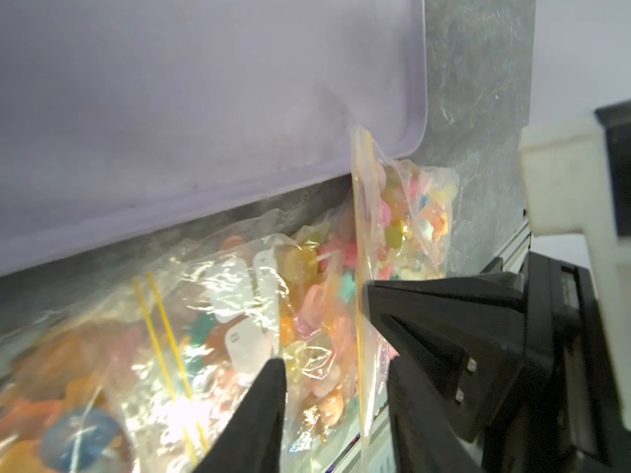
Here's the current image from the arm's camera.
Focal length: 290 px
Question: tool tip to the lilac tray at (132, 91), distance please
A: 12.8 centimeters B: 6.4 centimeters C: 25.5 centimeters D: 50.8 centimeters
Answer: A

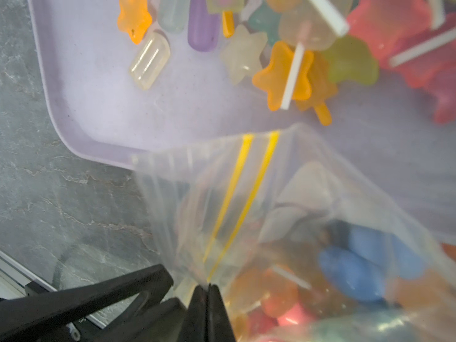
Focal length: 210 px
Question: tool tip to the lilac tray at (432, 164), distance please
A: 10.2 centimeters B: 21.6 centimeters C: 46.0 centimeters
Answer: A

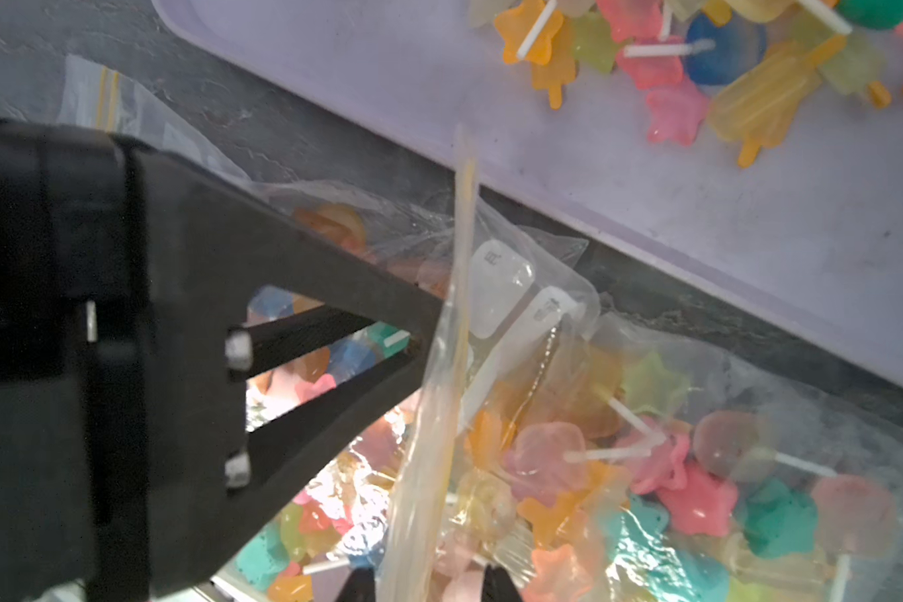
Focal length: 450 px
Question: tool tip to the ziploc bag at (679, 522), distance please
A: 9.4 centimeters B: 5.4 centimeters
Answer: A

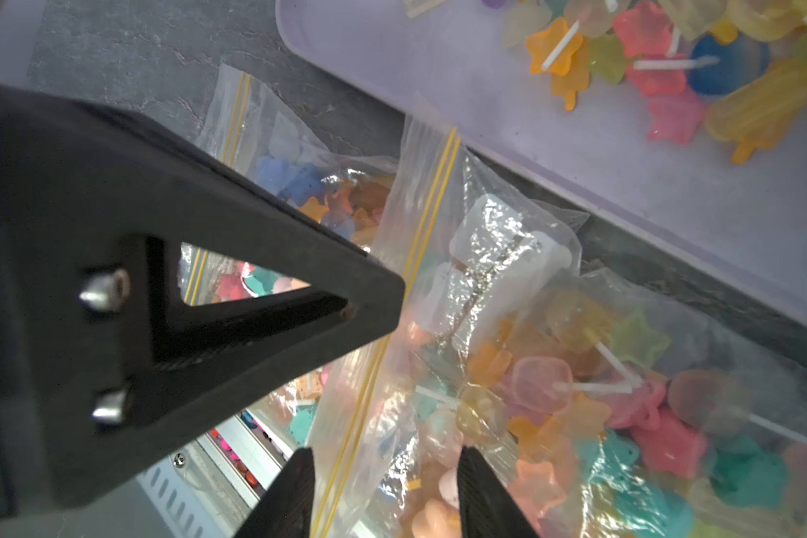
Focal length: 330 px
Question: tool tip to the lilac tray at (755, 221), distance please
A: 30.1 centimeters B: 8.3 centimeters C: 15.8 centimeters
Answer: C

